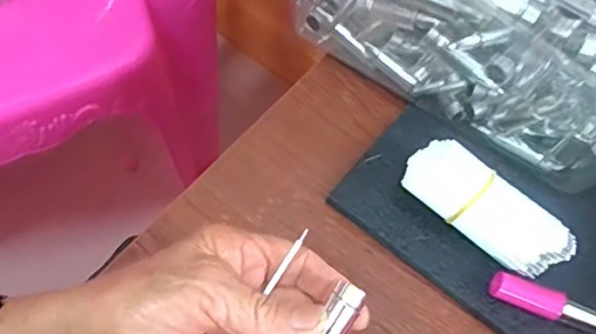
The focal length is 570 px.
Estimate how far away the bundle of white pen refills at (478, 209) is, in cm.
37.0
